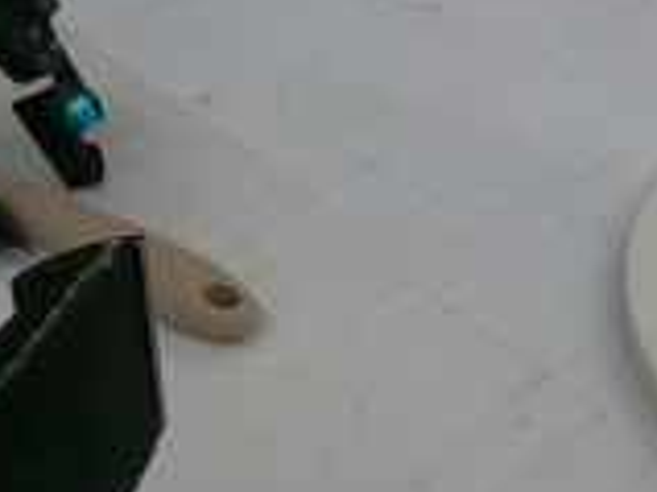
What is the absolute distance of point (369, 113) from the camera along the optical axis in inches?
14.43

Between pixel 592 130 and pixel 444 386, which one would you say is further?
pixel 592 130

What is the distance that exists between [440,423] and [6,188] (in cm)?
18.5

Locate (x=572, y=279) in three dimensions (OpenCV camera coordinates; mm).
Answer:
(75, 10, 268)

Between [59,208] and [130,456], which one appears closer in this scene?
[130,456]

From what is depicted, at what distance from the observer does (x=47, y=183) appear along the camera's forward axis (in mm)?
367

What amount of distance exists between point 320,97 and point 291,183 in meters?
0.063

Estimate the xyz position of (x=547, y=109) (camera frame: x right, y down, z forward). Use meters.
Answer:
(0.086, -0.054, 0.346)

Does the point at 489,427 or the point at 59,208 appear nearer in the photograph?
the point at 489,427

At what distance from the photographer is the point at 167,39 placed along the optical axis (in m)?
0.451

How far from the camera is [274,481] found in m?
0.232

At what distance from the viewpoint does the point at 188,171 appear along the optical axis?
0.355 m

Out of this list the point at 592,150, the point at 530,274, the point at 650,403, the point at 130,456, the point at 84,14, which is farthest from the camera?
the point at 84,14

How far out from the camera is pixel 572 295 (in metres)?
0.263

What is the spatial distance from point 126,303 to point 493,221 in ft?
0.718

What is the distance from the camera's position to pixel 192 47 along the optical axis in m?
0.441

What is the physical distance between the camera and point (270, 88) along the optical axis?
1.302 feet

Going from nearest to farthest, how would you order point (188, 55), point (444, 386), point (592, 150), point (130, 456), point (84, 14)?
point (130, 456) < point (444, 386) < point (592, 150) < point (188, 55) < point (84, 14)

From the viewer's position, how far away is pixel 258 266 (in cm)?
30.2

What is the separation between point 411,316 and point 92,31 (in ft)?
0.923

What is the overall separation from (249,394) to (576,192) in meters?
0.131

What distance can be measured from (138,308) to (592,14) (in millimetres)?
354

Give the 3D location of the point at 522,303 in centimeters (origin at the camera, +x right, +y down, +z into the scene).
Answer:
(5.9, 1.7, 26.5)
